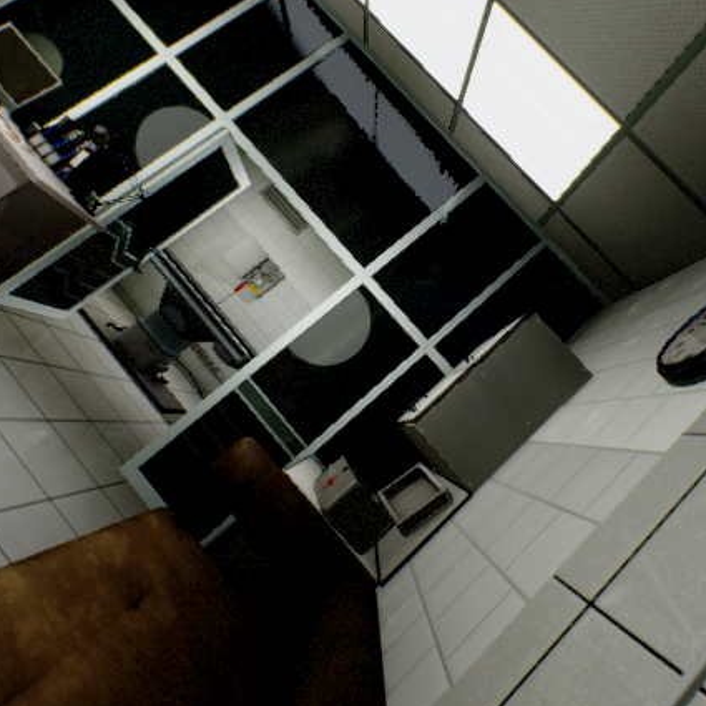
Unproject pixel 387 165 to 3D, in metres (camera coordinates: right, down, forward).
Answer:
(0.28, -1.45, 3.96)

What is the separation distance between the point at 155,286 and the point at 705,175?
6.86 metres

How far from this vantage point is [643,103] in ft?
7.50

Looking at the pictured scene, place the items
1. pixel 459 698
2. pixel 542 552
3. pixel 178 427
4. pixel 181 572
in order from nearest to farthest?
pixel 459 698 < pixel 542 552 < pixel 181 572 < pixel 178 427

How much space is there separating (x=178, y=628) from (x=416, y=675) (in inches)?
28.5

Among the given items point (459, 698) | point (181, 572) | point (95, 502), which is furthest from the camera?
point (95, 502)

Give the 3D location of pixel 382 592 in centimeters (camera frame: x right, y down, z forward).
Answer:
(14, 98, 231)

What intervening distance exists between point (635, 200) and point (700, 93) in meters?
0.82

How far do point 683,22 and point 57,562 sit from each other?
275 centimetres

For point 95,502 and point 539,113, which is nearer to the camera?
point 539,113

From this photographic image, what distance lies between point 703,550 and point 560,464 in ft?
3.10

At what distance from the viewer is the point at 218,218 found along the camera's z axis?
7.70 meters

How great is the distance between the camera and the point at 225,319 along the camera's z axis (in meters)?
5.55

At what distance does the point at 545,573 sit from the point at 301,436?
253 cm

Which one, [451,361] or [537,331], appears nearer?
[537,331]

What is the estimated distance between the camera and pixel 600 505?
136 centimetres

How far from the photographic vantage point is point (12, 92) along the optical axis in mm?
3818

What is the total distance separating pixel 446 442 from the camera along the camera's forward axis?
2.44 m

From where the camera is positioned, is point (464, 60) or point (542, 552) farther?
point (464, 60)

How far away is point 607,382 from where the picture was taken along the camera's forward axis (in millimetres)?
2202

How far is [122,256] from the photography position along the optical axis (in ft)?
15.0

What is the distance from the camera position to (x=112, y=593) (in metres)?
1.58

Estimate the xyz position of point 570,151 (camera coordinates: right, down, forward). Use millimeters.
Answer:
(1305, -1204, 2940)
